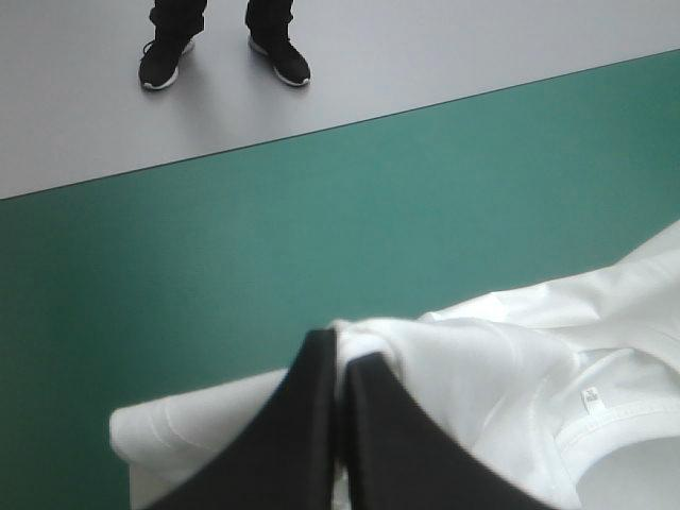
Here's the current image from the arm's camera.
which farther the point at (x=271, y=355) vs the point at (x=519, y=214) ... the point at (x=519, y=214)
which farther the point at (x=181, y=114) vs the point at (x=431, y=284) ... the point at (x=181, y=114)
which farther the point at (x=452, y=227) vs the point at (x=543, y=101) ... the point at (x=543, y=101)
the point at (x=183, y=388) camera depth ... 41.2 centimetres
distance between the point at (x=519, y=214) and the point at (x=543, y=101) ... 18.2 centimetres
the point at (x=183, y=388) distance from the point at (x=452, y=227) ... 29.1 centimetres
the point at (x=431, y=284) to the point at (x=181, y=114) dist ... 31.9 centimetres
